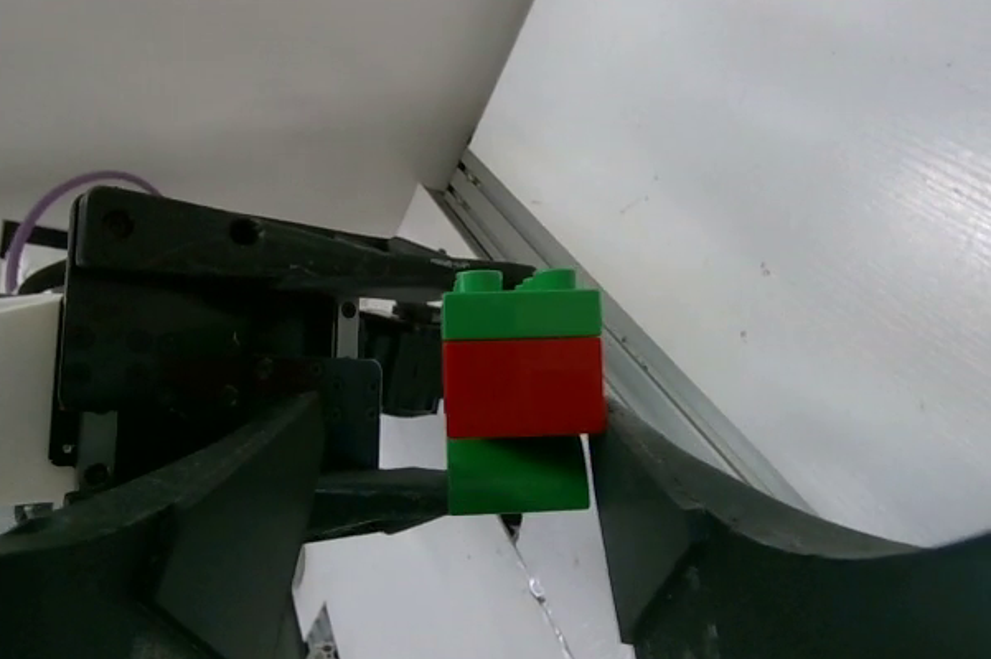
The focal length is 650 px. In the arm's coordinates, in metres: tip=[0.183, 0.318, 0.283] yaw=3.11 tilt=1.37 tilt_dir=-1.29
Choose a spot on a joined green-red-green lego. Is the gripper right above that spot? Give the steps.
Joined green-red-green lego: at (546, 307)
Where the gripper would land: (963, 478)
Offset right in the picture ≈ 0.035 m (measured in the arm's xy plane; from this camera angle, the point appears left of the landing spot)
Offset up in the picture ≈ 0.014 m
Picture right, in the arm's axes = (cos(yaw), sin(yaw)) = (cos(3.11), sin(3.11)) = (-1.000, 0.032)
Picture up, in the arm's axes = (-sin(yaw), cos(yaw)) = (-0.032, -1.000)
Move = offset right × picture right + offset up × picture up = 0.035 × (-1.000, 0.032) + 0.014 × (-0.032, -1.000) = (-0.035, -0.013) m
Goal = tip + move = (0.183, 0.318) + (-0.035, -0.013) = (0.148, 0.305) m
Length of the move = √((-0.035)² + (-0.013)²) = 0.037 m
Lined up (within 0.02 m)? 0.037 ≥ 0.02, so no
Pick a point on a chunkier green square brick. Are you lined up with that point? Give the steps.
Chunkier green square brick: at (505, 475)
Where the gripper would land: (963, 478)
Offset right in the picture ≈ 0.020 m (measured in the arm's xy plane; from this camera angle, the point appears left of the landing spot)
Offset up in the picture ≈ -0.016 m
Picture right, in the arm's axes = (cos(yaw), sin(yaw)) = (cos(3.11), sin(3.11)) = (-1.000, 0.032)
Picture up, in the arm's axes = (-sin(yaw), cos(yaw)) = (-0.032, -1.000)
Move = offset right × picture right + offset up × picture up = 0.020 × (-1.000, 0.032) + (-0.016) × (-0.032, -1.000) = (-0.019, 0.017) m
Goal = tip + move = (0.183, 0.318) + (-0.019, 0.017) = (0.164, 0.335) m
Length of the move = √((-0.019)² + 0.017²) = 0.025 m
Lined up (within 0.02 m)? 0.025 ≥ 0.02, so no
